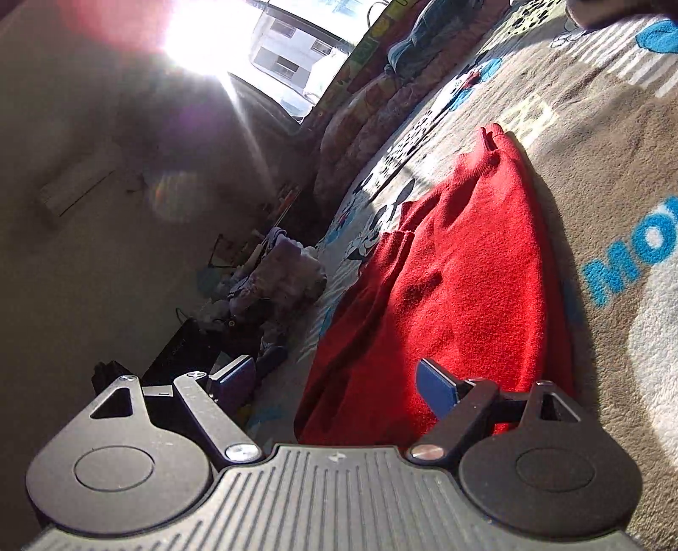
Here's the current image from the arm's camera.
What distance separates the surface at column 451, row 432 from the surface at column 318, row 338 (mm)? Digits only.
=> 449
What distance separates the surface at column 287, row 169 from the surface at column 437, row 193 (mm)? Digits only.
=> 1862
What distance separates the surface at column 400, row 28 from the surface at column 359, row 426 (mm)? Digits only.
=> 1726
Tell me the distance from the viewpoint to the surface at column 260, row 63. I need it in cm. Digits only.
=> 160.0
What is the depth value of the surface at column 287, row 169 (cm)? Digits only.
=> 204.3
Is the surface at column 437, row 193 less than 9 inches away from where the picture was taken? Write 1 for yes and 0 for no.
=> 0
